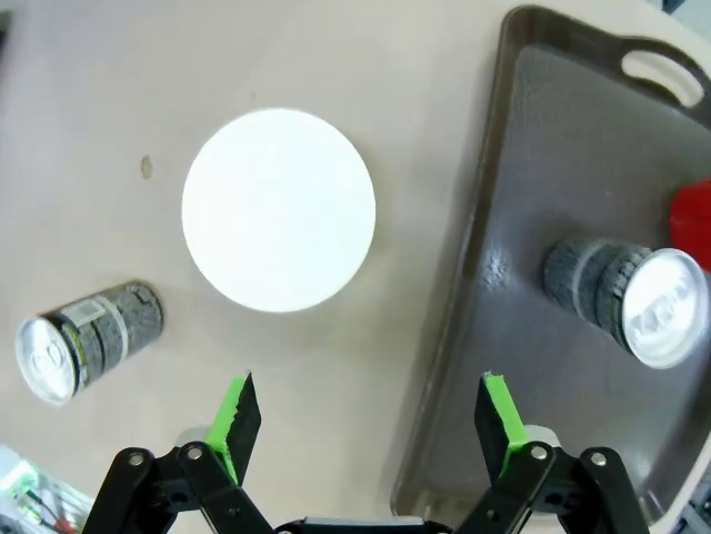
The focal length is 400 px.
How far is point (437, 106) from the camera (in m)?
0.251
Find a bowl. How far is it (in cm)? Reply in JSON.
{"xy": [279, 207], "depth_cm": 21.7}
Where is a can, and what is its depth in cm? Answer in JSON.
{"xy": [83, 339], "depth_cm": 19.0}
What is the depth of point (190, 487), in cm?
8.4
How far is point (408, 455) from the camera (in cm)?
28.1
